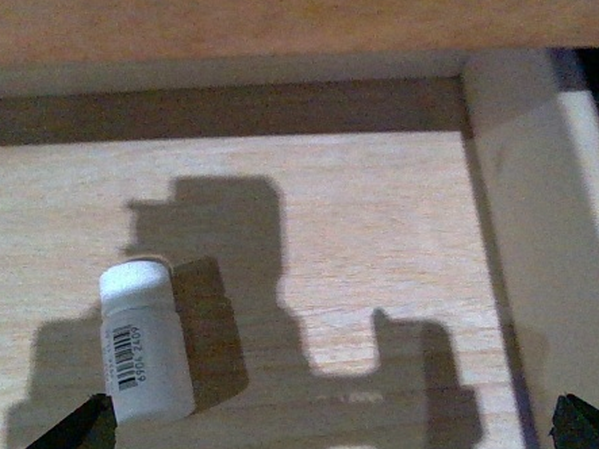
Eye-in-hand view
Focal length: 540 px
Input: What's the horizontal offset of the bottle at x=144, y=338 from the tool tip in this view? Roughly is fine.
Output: 6cm to the left.
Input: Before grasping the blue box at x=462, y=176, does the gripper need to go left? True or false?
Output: Not visible.
